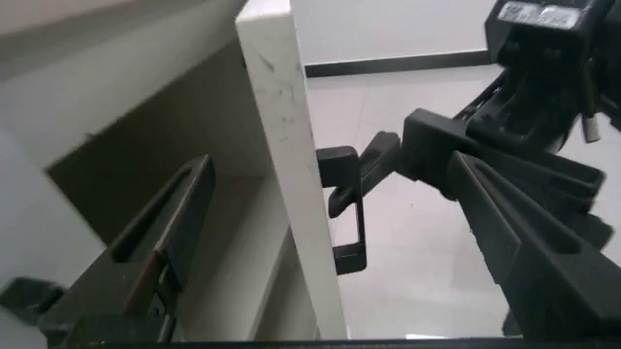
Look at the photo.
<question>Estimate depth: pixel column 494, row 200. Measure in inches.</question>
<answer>around 4in</answer>
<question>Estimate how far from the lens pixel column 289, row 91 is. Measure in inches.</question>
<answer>around 4in</answer>
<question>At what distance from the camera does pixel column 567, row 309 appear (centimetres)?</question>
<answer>around 7cm</answer>
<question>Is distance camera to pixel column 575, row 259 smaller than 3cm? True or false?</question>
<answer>false</answer>
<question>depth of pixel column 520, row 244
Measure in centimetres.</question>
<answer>around 8cm</answer>
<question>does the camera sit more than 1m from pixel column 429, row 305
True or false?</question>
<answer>false</answer>
